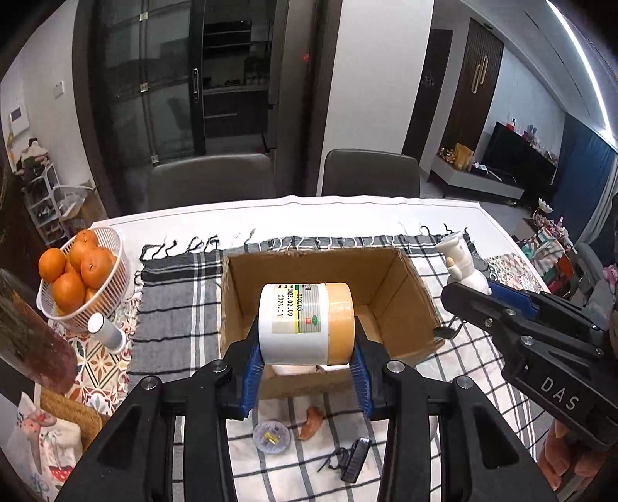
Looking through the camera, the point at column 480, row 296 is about 10 cm away.
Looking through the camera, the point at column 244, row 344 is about 9 cm away.
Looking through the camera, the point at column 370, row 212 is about 64 cm away.
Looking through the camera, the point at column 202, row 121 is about 114 cm away.
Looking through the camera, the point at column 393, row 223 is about 62 cm away.
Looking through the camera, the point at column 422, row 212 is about 68 cm away.
